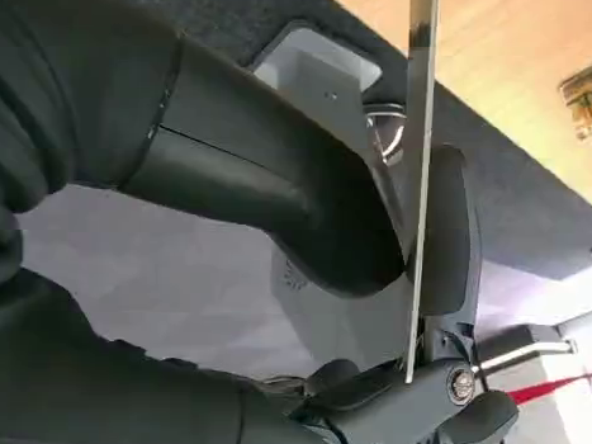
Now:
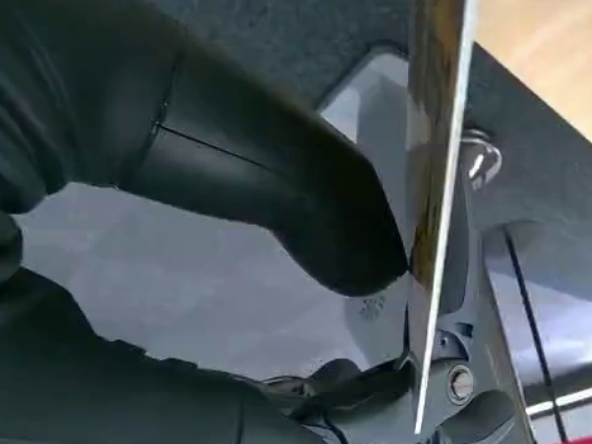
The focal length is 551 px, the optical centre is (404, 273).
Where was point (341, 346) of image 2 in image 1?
[273, 320]
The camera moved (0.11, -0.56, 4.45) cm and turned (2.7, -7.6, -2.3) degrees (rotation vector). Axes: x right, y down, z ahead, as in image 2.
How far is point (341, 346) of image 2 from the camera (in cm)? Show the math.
In image 1: (273, 320)
Lens distortion: small
Corrected for the turn = (273, 320) rotated by (-2.7, 7.6, 2.3) degrees = (346, 341)
Parallax in x = 346 - 341 = 5 px, too small to triangulate
Depth ~ 315.7 cm
